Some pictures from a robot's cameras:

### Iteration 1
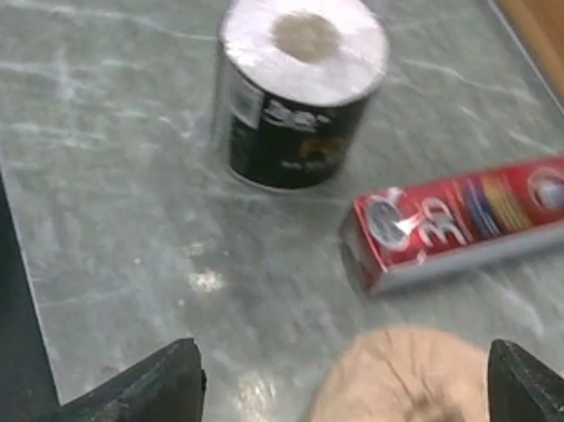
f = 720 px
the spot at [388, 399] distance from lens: 31.5 centimetres

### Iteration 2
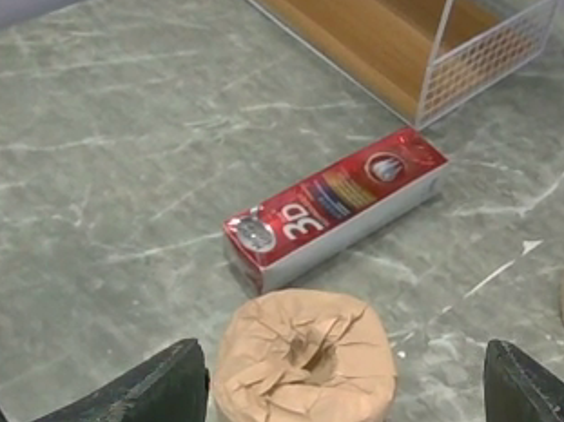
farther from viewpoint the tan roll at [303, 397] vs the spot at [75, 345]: the spot at [75, 345]

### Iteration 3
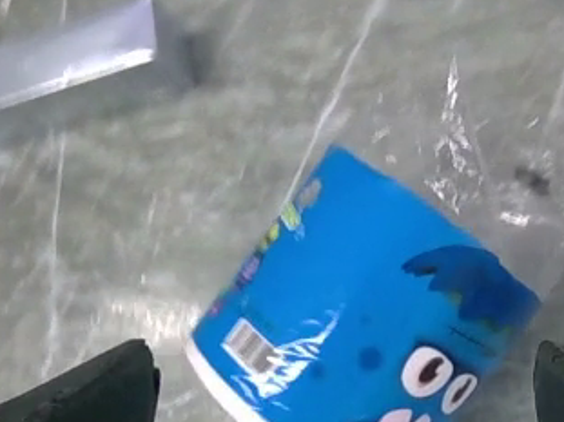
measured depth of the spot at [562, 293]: 32.7 centimetres
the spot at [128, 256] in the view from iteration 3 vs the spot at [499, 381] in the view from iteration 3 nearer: the spot at [499, 381] in the view from iteration 3
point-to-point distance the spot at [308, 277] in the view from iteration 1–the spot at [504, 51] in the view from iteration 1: 28.2 centimetres
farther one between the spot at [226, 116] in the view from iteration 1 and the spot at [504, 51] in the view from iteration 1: the spot at [504, 51] in the view from iteration 1
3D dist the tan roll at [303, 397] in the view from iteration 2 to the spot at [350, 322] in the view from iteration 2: 5.8 centimetres
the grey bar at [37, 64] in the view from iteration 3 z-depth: 41.7 centimetres
